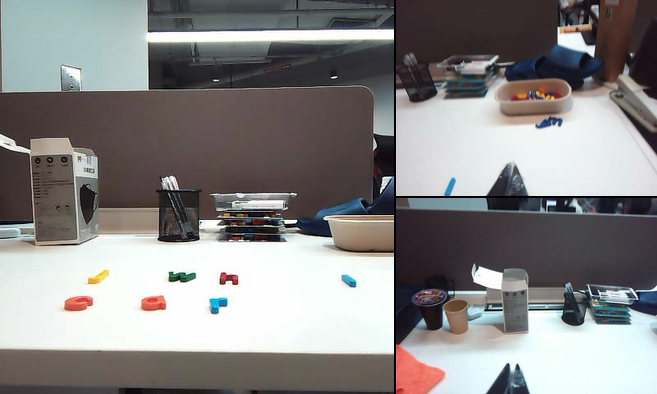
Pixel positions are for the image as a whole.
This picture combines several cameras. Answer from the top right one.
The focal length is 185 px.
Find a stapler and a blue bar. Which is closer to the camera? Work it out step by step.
Stapler: at (636, 104), depth ≈ 41.0 cm
Blue bar: at (449, 186), depth ≈ 30.0 cm
Depths: 30.0 < 41.0
Closer: blue bar
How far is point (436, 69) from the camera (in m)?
0.73
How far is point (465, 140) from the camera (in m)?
0.40
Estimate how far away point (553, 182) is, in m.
0.30
